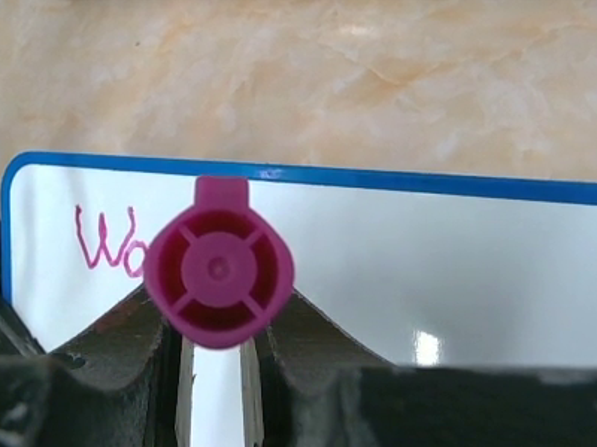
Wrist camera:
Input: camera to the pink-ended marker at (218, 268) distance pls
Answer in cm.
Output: The depth is 7.1 cm.
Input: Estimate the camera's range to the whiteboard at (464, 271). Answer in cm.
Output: Estimated at 16.8 cm.
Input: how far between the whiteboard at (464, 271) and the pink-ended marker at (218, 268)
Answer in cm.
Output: I get 12.0 cm.
